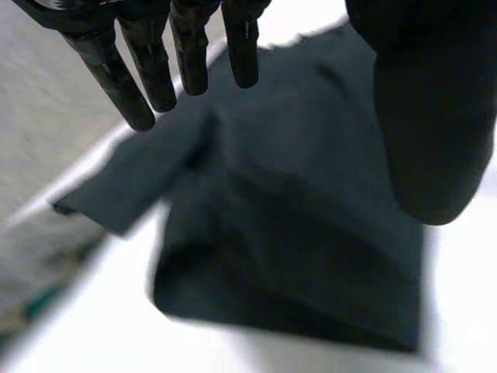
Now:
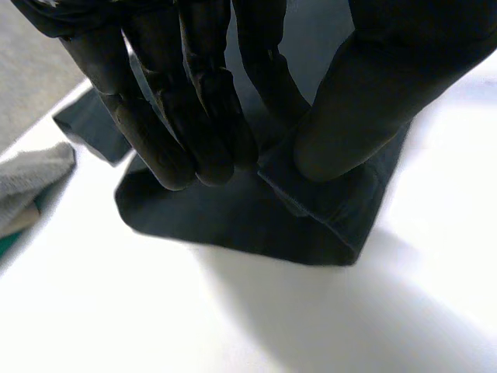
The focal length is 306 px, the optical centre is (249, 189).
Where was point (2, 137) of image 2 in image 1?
[45, 171]
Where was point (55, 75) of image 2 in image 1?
[97, 115]
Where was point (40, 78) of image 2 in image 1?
[84, 117]
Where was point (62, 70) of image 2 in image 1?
[104, 110]
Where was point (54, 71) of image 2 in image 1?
[97, 111]
